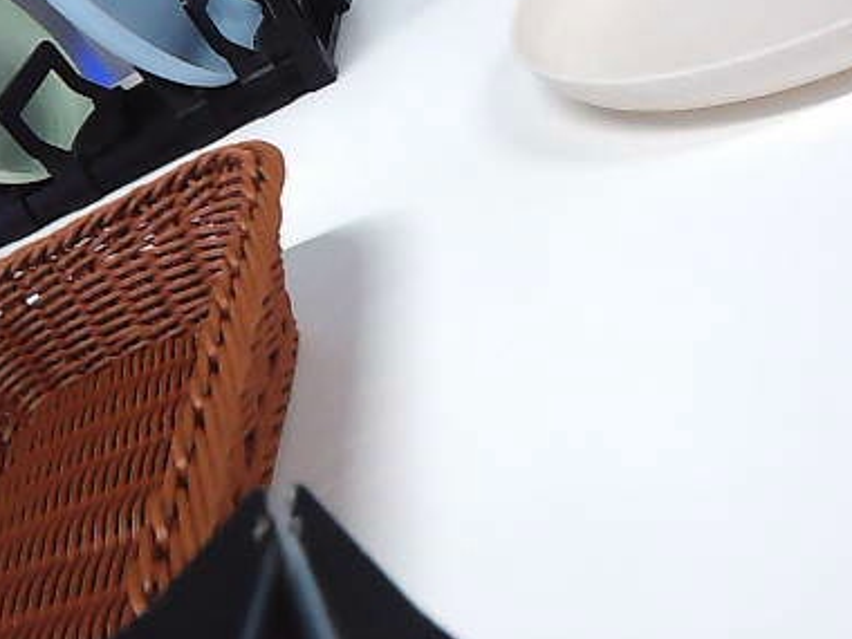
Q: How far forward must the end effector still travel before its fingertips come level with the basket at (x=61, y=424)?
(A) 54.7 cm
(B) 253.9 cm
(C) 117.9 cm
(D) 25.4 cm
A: (D) 25.4 cm
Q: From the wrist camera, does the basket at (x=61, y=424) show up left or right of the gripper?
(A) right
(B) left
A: (B) left
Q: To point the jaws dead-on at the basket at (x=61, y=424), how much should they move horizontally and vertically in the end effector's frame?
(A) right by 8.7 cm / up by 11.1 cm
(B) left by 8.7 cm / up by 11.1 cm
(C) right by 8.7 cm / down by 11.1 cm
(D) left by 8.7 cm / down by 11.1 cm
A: (D) left by 8.7 cm / down by 11.1 cm
